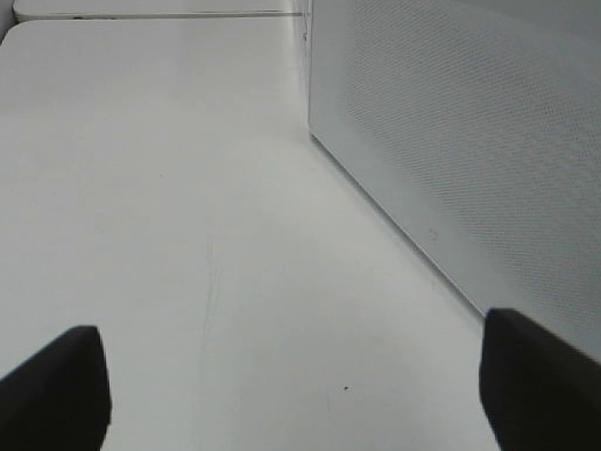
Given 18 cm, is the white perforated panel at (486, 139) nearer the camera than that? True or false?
False.
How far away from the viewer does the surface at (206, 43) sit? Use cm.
66.1 cm.
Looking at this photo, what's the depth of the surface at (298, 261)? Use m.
0.457 m.
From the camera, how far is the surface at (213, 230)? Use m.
0.478 m.
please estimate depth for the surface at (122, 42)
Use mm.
661 mm.
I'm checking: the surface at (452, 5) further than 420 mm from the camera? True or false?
False.
